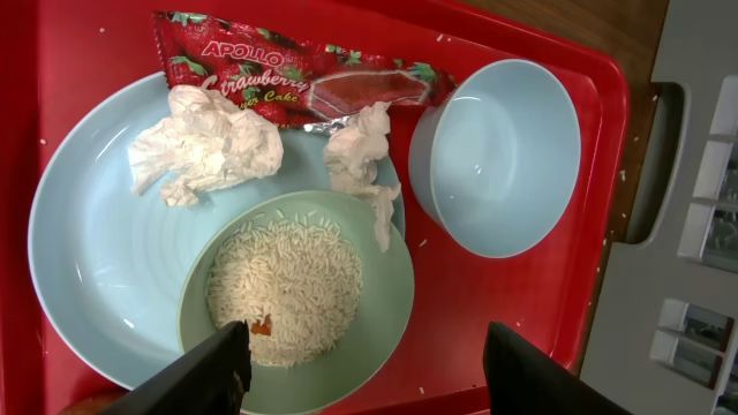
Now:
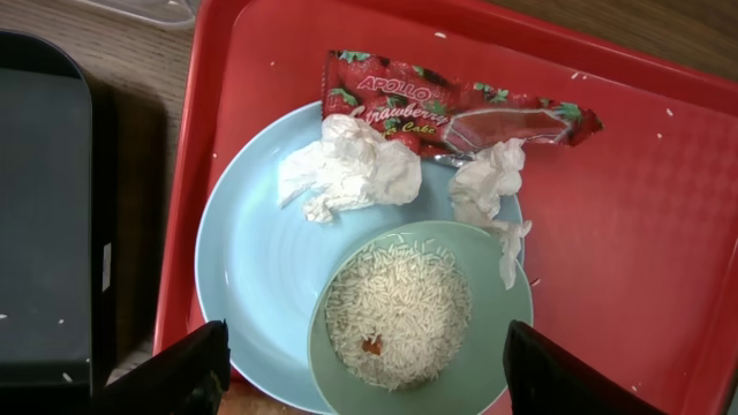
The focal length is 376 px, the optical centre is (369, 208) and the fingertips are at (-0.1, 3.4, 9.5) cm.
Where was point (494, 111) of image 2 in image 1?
[352, 74]
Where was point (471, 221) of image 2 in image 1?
[345, 189]
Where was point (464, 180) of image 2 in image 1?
[335, 148]
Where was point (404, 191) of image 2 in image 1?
[266, 164]
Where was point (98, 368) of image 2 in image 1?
out of view
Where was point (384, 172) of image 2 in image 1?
[239, 144]
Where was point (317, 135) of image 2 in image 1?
[166, 110]
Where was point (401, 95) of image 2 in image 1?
[253, 61]
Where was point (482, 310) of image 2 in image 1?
[371, 275]
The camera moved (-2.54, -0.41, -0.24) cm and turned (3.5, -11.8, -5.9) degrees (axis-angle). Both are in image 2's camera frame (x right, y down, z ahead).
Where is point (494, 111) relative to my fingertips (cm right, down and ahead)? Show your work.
In image 1: (352, 74)
Lens distortion: small
Without the rotation = (352, 74) rotated by (-3.5, 11.8, 5.9) degrees = (442, 101)
Parallax in x = 442 - 494 = -52 px
Pixels from centre = 442 - 369 = 73 px
Depth = (focal length · move right - pixels from centre · move ahead) / parallax = (376 · (-2.54) - 73 · (-0.24)) / (-52) = (-955.04 - (-17.52)) / (-52) = -937.52 / (-52) = 18.0 cm
Right of the camera = (x - centre x) · depth / focal length = (494 - 369) · 18.0 / 376 = 6.0 cm
Down from the camera = (y - centre y) · depth / focal length = (111 - 208) · 18.0 / 376 = -4.6 cm
From the fingertips = (right, down, depth) - fingertips = (6.0, -4.6, 18.0) - (-0.1, 3.4, 9.5) = (6.1, -8.0, 8.5) cm
Is that point where the fingertips would close? no
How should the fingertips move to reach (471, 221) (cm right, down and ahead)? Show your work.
In image 1: (345, 189)
Lens distortion: small
Without the rotation = (345, 189) rotated by (-3.5, 11.8, 5.9) degrees = (424, 214)
Parallax in x = 424 - 471 = -47 px
Pixels from centre = 424 - 369 = 55 px
Depth = (focal length · move right - pixels from centre · move ahead) / parallax = (376 · (-2.54) - 55 · (-0.24)) / (-47) = (-955.04 - (-13.2)) / (-47) = -941.84 / (-47) = 20.0 cm
Right of the camera = (x - centre x) · depth / focal length = (471 - 369) · 20.0 / 376 = 5.4 cm
Down from the camera = (y - centre y) · depth / focal length = (221 - 208) · 20.0 / 376 = 0.7 cm
From the fingertips = (right, down, depth) - fingertips = (5.4, 0.7, 20.0) - (-0.1, 3.4, 9.5) = (5.5, -2.7, 10.5) cm
Is that point where the fingertips would close? no
